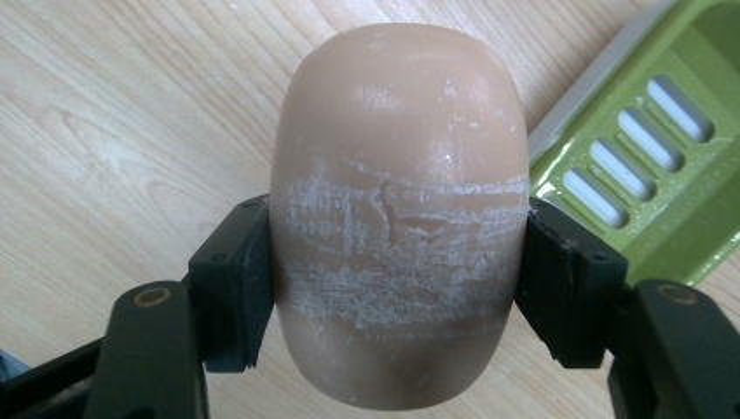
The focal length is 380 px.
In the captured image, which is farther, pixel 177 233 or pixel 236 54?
pixel 177 233

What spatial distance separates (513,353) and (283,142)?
0.189 metres

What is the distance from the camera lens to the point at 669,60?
16.3 cm

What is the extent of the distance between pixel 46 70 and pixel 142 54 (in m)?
0.042

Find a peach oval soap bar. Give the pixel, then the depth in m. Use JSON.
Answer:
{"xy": [397, 217], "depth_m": 0.070}

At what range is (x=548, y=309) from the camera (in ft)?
0.261

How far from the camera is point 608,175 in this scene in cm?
17.8

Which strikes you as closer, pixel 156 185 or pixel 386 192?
pixel 386 192

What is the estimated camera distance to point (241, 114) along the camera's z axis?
171 millimetres

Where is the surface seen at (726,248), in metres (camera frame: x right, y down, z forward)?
(0.153, 0.017, 0.162)

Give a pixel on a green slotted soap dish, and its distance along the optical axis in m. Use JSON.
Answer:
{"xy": [662, 138], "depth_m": 0.174}

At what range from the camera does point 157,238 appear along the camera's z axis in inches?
7.31

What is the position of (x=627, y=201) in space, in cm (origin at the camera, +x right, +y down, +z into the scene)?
(12.4, -0.4, 18.1)

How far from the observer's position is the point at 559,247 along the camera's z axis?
0.246 ft

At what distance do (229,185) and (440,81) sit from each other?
137 mm

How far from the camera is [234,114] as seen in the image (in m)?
0.171

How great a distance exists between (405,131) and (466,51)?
20mm

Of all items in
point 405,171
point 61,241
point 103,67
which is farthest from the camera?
point 61,241

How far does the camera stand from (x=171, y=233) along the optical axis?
185 millimetres
